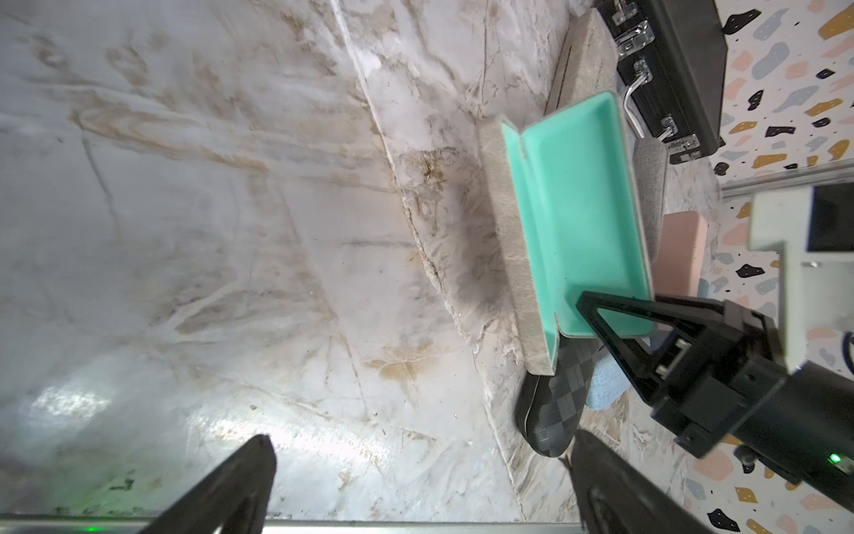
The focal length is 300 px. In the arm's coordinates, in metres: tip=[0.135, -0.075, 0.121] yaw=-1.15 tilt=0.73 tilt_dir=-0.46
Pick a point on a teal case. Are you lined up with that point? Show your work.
Teal case: pixel (574, 180)
Where the gripper would land, going straight down: (317, 358)
Offset right in the picture ≈ 0.162 m
Offset up in the picture ≈ 0.112 m
Picture right, in the arm's axes = (cos(yaw), sin(yaw)) = (cos(-1.15), sin(-1.15)) = (0.408, -0.913)
Picture up, in the arm's axes = (-sin(yaw), cos(yaw)) = (0.913, 0.408)
Move = offset right × picture right + offset up × picture up = 0.162 × (0.408, -0.913) + 0.112 × (0.913, 0.408) = (0.168, -0.102) m
Target = tip + move = (0.135, -0.075) + (0.168, -0.102) = (0.303, -0.177) m
Length of the move = √(0.168² + (-0.102)²) = 0.197 m
Lined up (within 0.02 m)? 0.197 ≥ 0.02, so no
